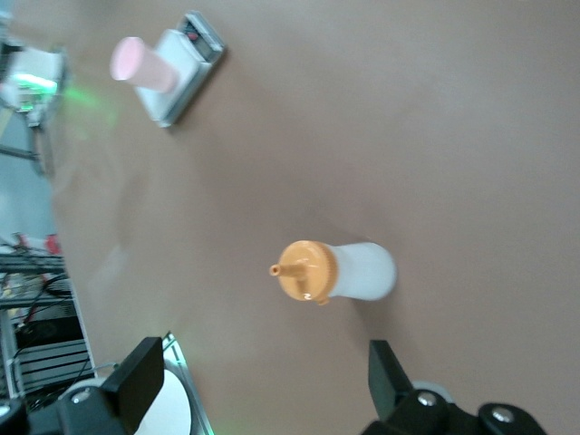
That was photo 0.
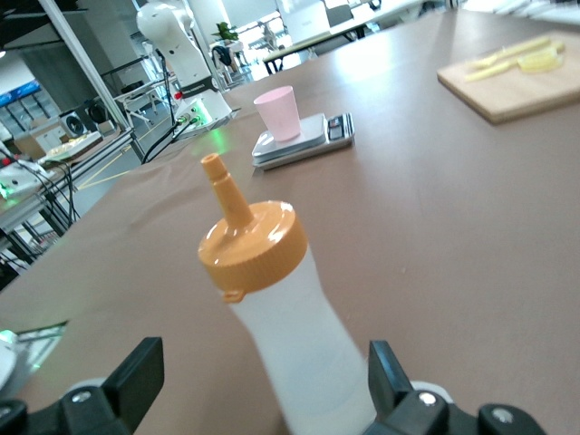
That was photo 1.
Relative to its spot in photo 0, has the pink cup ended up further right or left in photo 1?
right
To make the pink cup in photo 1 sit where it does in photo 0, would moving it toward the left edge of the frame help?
yes
